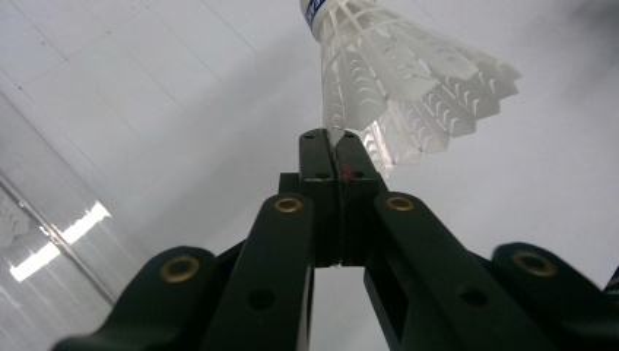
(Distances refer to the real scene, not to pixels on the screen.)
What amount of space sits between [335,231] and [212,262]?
38mm

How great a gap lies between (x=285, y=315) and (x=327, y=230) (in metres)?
0.041

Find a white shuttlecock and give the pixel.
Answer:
(394, 88)

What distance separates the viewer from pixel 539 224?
0.317 metres

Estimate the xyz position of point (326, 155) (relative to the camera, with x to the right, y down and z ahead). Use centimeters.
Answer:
(0.5, -0.6, 10.2)

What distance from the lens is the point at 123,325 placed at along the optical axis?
0.163 ft

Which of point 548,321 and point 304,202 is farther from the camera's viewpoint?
point 304,202

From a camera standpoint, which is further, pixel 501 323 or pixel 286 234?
pixel 286 234

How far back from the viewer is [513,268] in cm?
6.1

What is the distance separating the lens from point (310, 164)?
0.320 ft

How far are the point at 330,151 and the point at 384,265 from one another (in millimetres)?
46

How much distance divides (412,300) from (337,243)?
0.032 meters

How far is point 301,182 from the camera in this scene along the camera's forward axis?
89 millimetres

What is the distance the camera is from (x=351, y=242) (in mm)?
90

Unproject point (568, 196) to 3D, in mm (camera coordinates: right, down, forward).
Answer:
(266, 22, 323)

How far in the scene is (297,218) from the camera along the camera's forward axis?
0.075m

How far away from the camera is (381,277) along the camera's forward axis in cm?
8.1
